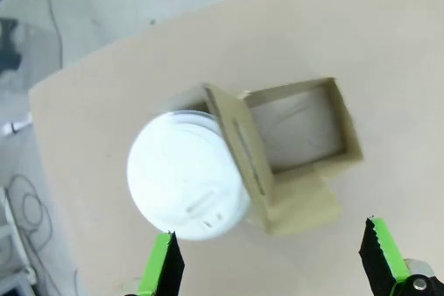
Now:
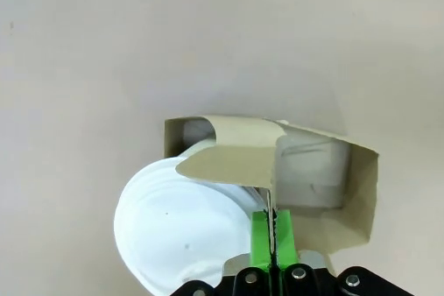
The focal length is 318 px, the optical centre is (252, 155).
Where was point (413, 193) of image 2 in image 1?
out of view
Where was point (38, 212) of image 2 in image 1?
out of view
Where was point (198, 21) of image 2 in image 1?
[441, 117]
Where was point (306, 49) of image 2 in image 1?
out of view
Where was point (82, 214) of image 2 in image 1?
[361, 295]
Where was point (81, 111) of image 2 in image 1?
[355, 213]
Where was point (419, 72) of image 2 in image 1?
out of view
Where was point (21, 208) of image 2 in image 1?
out of view
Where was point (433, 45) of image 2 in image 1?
out of view
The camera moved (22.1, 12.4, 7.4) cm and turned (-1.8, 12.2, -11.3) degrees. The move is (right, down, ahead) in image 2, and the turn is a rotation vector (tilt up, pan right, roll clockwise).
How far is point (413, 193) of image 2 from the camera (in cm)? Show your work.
In image 1: out of view, so can't triangulate
Estimated depth ~ 35.4 cm
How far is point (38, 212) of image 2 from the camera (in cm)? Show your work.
In image 1: out of view, so can't triangulate
Estimated depth ~ 32.5 cm
